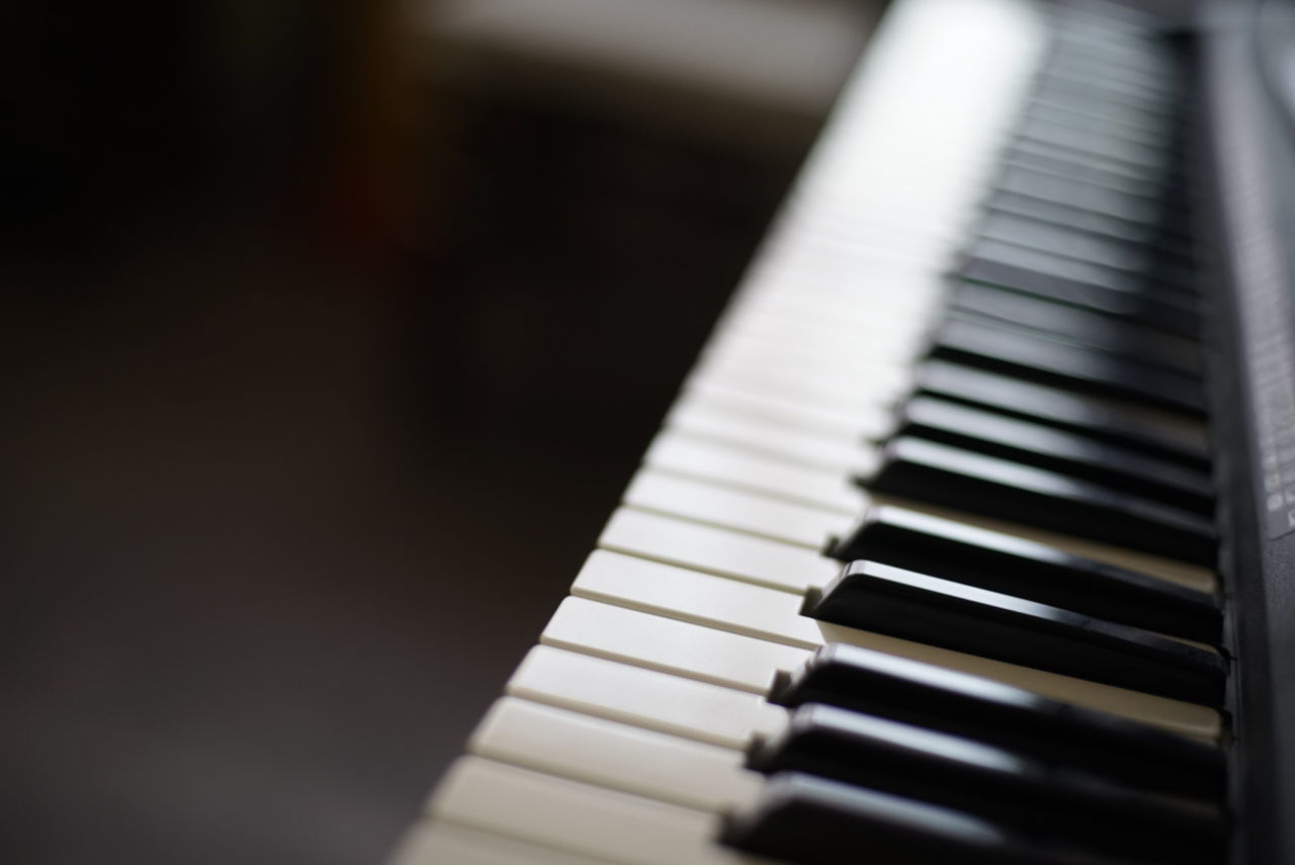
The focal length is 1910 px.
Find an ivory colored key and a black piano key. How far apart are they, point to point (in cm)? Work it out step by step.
Ivory colored key: at (809, 636), depth ≈ 38.4 cm
Black piano key: at (1004, 717), depth ≈ 36.0 cm
Difference across the image ≈ 3.7 cm
Depth difference = 38.4 - 36.0 = 2.4 cm
Distance = sqrt(difference across the image^2 + depth difference^2) = sqrt(3.7^2 + 2.4^2) = 4.4 cm
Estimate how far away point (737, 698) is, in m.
0.366
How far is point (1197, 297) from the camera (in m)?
0.523
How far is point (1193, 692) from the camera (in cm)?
38.3
